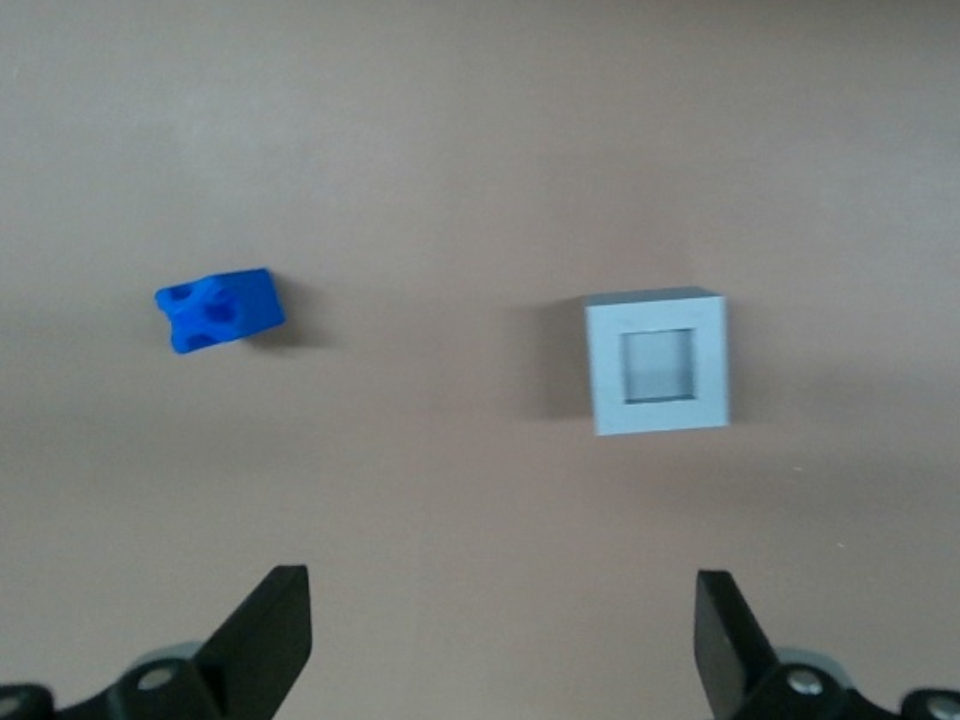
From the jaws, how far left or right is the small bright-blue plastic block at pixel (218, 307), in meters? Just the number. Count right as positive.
-0.220
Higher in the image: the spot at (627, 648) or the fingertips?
the fingertips
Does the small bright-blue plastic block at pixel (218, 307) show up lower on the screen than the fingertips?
no
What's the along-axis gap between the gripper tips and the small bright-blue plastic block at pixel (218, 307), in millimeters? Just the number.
295
